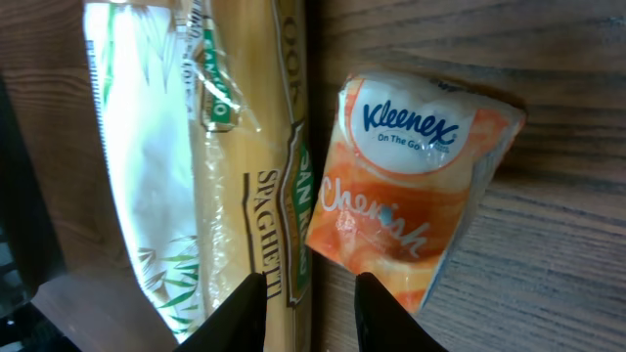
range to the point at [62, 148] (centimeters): 31.1
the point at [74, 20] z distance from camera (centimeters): 23.2
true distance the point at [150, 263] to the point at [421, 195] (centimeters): 14.1
